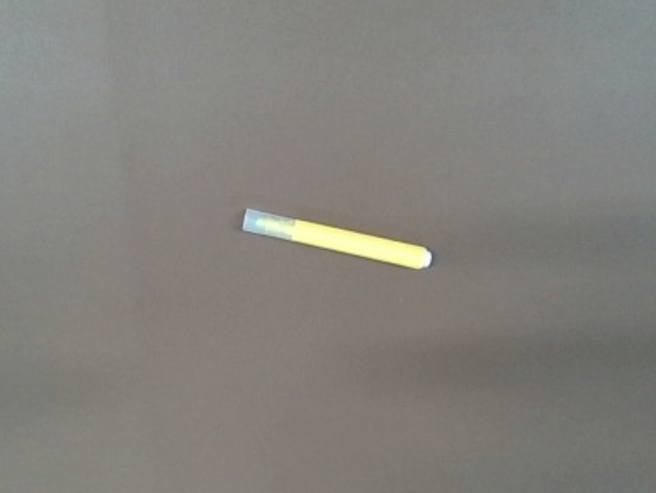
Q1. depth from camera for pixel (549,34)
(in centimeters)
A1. 44.7

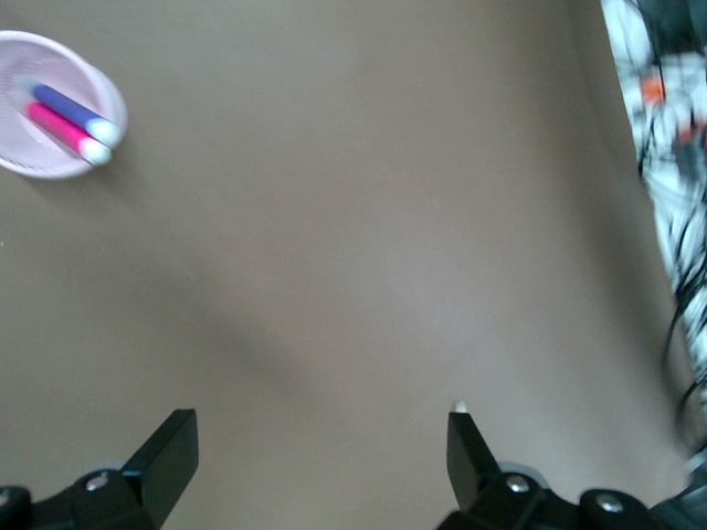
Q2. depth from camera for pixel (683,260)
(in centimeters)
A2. 74.2

